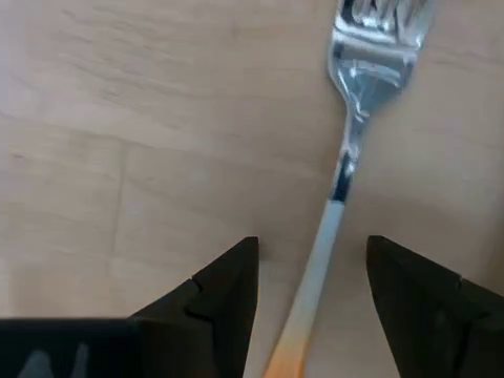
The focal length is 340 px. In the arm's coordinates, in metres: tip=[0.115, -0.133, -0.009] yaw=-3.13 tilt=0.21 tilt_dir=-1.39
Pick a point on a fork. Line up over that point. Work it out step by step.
Fork: pixel (345, 173)
Where the gripper would land: (310, 245)
Offset right in the image ≈ 0.010 m
Offset up in the image ≈ 0.024 m
Image right, in the arm's axes = (cos(yaw), sin(yaw)) = (cos(-3.13), sin(-3.13)) = (-1.000, -0.012)
Image up, in the arm's axes = (-sin(yaw), cos(yaw)) = (0.012, -1.000)
Move = offset right × image right + offset up × image up = 0.010 × (-1.000, -0.012) + 0.024 × (0.012, -1.000) = (-0.010, -0.024) m
Target = tip + move = (0.115, -0.133) + (-0.010, -0.024) = (0.105, -0.157) m
Length of the move = √((-0.010)² + (-0.024)²) = 0.026 m
Lined up to begin with (within 0.02 m)? 0.026 ≥ 0.02, so no
